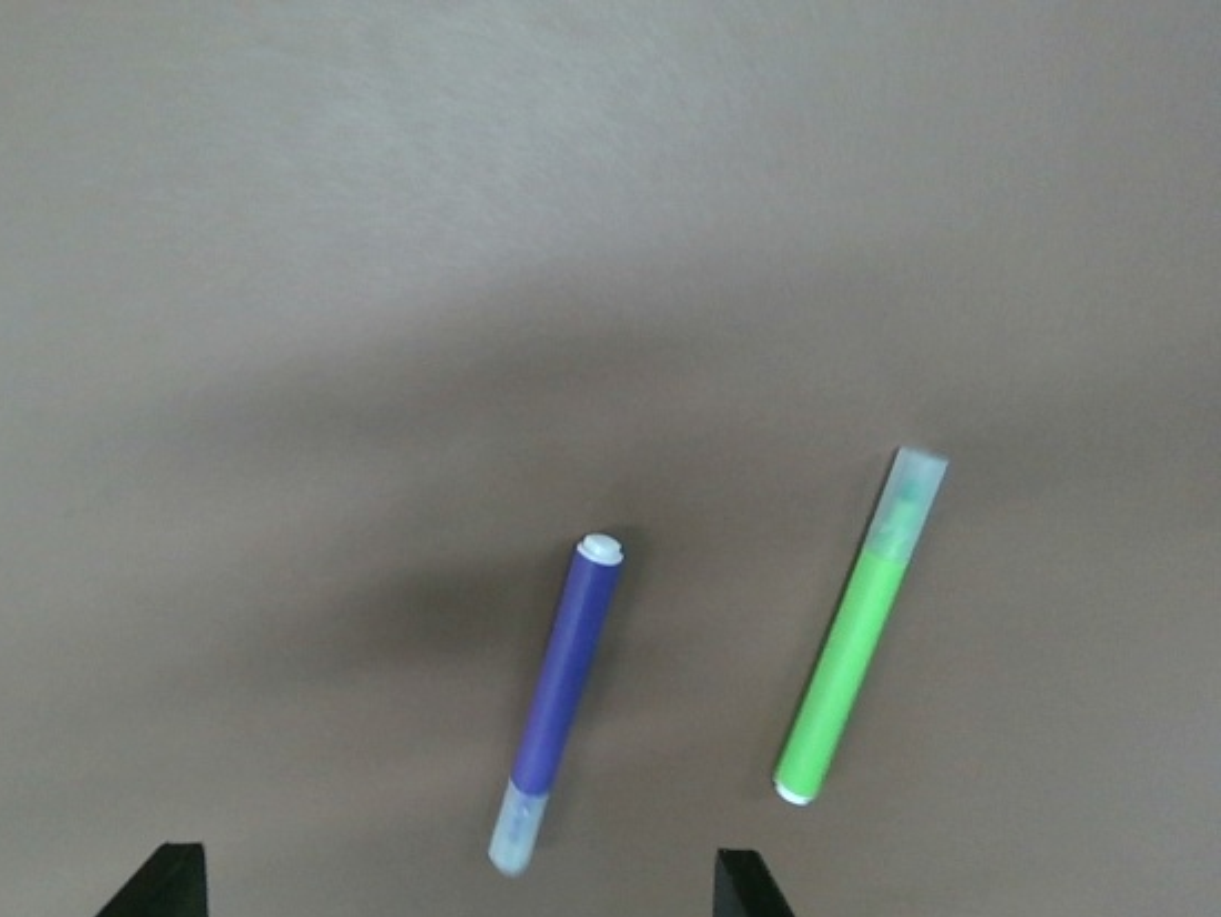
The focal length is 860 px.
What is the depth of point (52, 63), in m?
0.237
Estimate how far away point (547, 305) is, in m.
0.262
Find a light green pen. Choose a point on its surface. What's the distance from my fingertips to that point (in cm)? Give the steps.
Where the fingertips would meet: at (463, 867), depth ~ 16.4 cm
Light green pen: at (917, 471), depth ~ 27.5 cm
Forward = object depth - fingertip depth = 27.5 - 16.4 = 11.1 cm
Right of the fingertips ~ 13.9 cm
Down from the fingertips ~ -8.5 cm
Distance = sqrt(forward**2 + right**2 + down**2) = sqrt(11.1**2 + 13.9**2 + (-8.5)**2) = 19.7 cm
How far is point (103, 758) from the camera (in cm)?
31.4
